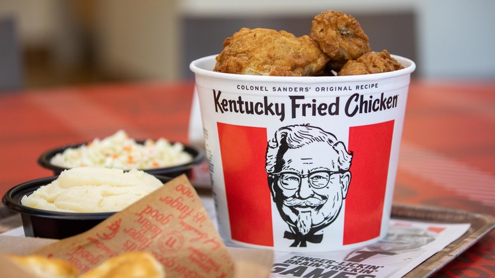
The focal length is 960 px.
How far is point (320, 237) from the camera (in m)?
0.748
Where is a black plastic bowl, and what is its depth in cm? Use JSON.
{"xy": [155, 171], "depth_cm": 83.2}
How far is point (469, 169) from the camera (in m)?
0.967
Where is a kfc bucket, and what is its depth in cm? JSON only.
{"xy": [303, 156], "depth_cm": 72.2}
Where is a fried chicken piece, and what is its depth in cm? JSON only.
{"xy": [270, 54], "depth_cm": 72.3}
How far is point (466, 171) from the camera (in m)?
0.962
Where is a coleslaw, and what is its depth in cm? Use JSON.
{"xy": [124, 154], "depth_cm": 89.4}
